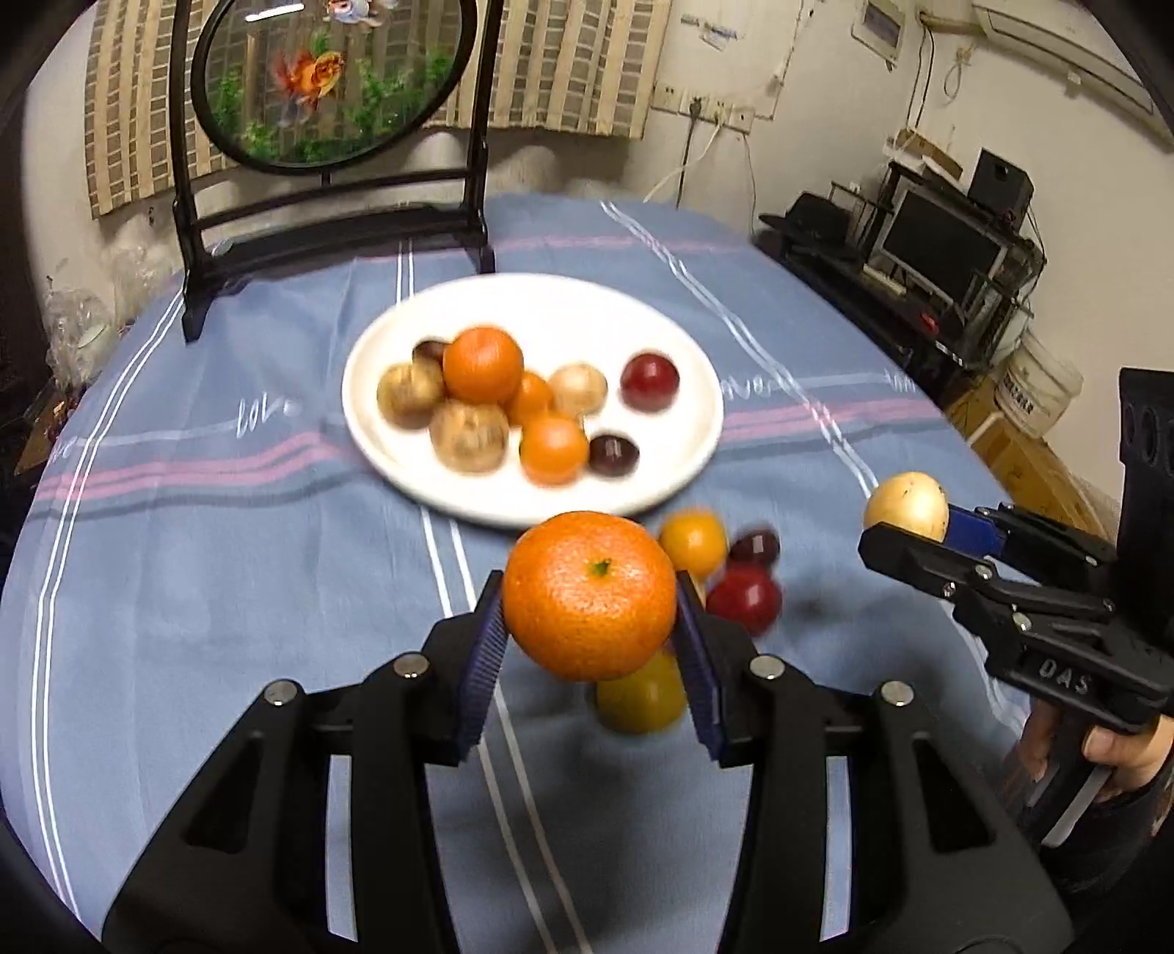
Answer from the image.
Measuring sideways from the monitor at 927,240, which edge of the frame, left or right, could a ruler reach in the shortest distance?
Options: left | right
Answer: right
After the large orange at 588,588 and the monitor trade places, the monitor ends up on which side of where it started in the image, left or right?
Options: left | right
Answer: left
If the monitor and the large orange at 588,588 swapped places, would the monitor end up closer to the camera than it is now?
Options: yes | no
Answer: yes
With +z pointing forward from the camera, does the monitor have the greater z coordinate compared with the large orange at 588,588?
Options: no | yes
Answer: yes
